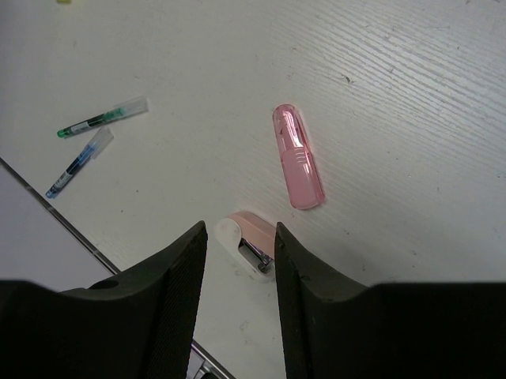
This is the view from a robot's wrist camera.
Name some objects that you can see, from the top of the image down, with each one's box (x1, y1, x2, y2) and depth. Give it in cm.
green pen: [57, 96, 149, 138]; 32.1 cm
pink tape dispenser: [273, 104, 325, 209]; 24.3 cm
blue pen: [45, 126, 114, 199]; 34.6 cm
pink tape dispenser: [214, 211, 275, 283]; 25.7 cm

